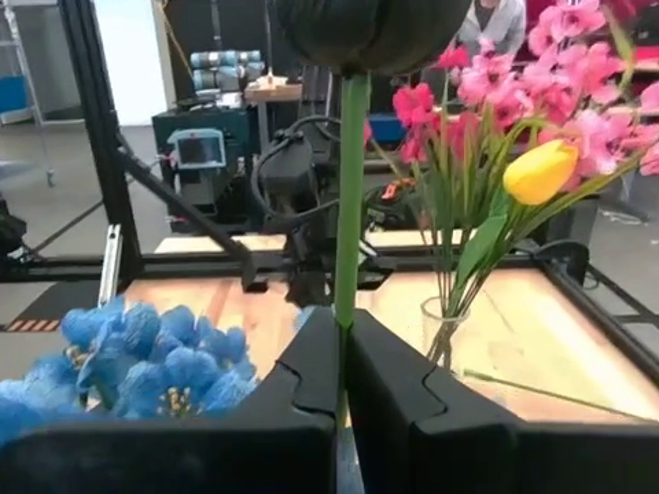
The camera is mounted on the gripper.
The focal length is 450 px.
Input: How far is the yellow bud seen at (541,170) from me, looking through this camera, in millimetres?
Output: 293 mm
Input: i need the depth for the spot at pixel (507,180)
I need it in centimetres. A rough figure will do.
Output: 31 cm
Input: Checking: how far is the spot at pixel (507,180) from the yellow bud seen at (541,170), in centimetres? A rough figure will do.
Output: 2 cm
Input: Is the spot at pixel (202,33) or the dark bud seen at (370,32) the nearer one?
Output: The dark bud seen at (370,32)
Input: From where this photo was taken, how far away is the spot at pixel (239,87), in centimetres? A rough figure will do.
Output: 273 cm
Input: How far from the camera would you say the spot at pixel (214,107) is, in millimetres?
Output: 2652 mm
